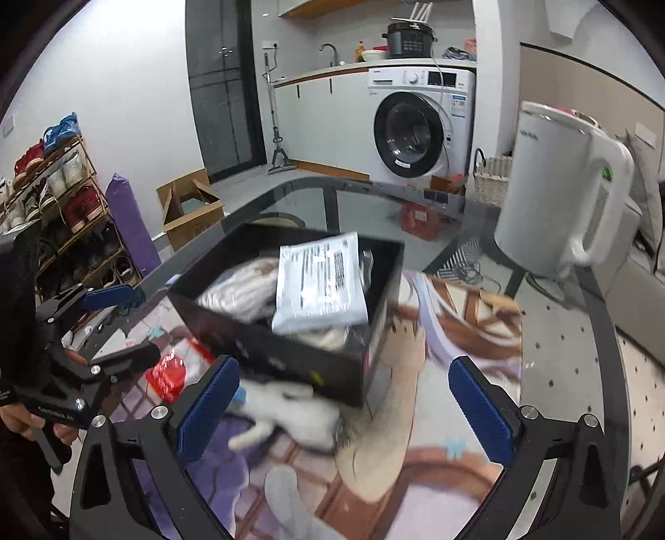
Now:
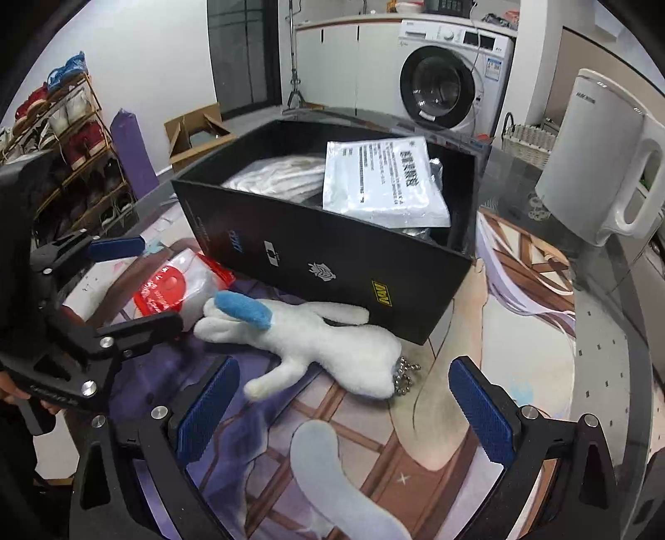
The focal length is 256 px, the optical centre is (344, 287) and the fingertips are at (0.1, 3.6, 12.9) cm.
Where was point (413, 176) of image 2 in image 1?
[341, 278]
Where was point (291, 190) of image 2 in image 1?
[251, 301]
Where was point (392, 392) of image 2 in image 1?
[333, 446]
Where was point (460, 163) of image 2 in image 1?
[388, 253]
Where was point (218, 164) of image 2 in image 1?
[197, 276]
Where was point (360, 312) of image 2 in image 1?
[307, 389]
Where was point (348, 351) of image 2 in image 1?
[299, 418]
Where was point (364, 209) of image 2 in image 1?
[302, 315]
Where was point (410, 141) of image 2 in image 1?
[344, 240]
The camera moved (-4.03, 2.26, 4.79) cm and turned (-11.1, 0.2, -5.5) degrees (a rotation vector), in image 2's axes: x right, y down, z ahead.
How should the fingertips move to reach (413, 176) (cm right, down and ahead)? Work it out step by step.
Same point in image 1: (341, 278)
Lens distortion: too large to triangulate
Depth by eye ≈ 13.5 cm
Right of the camera ≈ 4.0 cm
Down from the camera ≈ -6.5 cm
Offset = (right, down, depth) - fingertips = (4.0, -6.5, 13.5) - (0.1, 3.6, 12.9) = (3.9, -10.1, 0.6) cm
If I closed now, would that point be between the fingertips? no
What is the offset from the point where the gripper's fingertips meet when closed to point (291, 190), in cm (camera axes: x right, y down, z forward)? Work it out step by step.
Same point in image 1: (251, 301)
Lens distortion: too large to triangulate
Depth by eye ≈ 13.5 cm
Right of the camera ≈ -3.0 cm
Down from the camera ≈ -5.5 cm
Offset = (right, down, depth) - fingertips = (-3.0, -5.5, 13.5) - (0.1, 3.6, 12.9) = (-3.1, -9.1, 0.6) cm
If I closed now, would that point be between the fingertips? no
